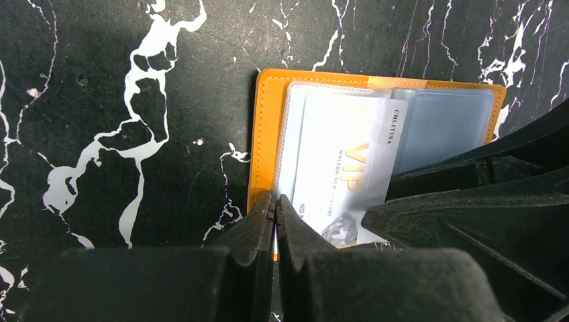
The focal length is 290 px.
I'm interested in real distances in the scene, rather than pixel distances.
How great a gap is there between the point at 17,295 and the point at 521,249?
209 mm

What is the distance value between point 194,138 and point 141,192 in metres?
0.03

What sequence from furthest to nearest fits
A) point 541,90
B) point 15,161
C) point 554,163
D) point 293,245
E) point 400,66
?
1. point 541,90
2. point 400,66
3. point 554,163
4. point 15,161
5. point 293,245

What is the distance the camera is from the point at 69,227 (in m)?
0.12

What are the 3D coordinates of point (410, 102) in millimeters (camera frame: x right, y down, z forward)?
(70, -33, 154)

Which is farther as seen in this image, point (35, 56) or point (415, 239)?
point (415, 239)

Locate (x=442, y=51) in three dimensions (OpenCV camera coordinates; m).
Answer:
(0.094, -0.065, 0.166)

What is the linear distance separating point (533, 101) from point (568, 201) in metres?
0.16

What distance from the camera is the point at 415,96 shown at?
0.15 metres

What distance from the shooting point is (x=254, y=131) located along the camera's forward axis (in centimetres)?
13.6

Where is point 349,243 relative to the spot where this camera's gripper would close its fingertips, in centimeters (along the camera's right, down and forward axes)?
(4.4, 2.9, 2.1)

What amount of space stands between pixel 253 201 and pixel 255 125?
4.0cm

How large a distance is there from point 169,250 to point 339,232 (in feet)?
0.47

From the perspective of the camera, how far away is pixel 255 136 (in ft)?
0.45

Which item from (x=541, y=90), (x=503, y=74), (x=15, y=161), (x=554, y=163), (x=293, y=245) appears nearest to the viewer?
(x=293, y=245)

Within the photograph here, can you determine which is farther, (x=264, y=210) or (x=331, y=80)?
(x=331, y=80)

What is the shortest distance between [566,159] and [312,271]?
0.502 feet

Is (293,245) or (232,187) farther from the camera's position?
(232,187)

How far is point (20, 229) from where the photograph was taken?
4.52 inches

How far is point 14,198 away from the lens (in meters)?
0.11

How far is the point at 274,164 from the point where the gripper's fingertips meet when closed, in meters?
0.02

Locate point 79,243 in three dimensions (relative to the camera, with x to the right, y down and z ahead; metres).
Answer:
(-0.087, 0.035, 0.125)

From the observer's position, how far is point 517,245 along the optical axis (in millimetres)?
115

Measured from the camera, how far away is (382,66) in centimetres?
15.3

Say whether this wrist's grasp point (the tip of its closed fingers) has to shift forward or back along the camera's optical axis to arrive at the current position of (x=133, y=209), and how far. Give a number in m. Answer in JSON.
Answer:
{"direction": "back", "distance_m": 0.020}

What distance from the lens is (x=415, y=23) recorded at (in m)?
0.15

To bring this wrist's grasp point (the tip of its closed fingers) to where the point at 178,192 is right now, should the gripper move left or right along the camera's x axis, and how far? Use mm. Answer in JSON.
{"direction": "left", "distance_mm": 44}
